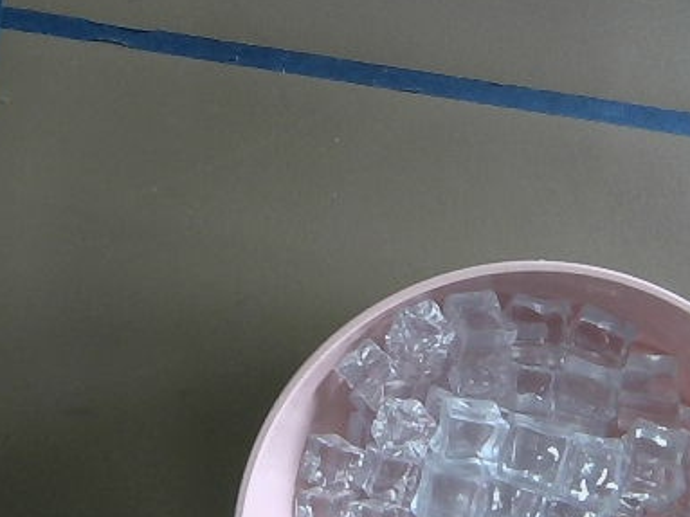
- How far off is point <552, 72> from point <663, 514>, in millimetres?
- Around 187 mm
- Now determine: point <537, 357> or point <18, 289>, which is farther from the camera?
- Point <18, 289>
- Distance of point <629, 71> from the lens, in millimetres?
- Around 359 mm
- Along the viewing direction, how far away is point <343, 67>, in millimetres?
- Around 368 mm
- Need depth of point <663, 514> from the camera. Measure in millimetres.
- Around 325 mm
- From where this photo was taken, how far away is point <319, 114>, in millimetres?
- Around 370 mm
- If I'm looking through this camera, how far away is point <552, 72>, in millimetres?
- Around 361 mm
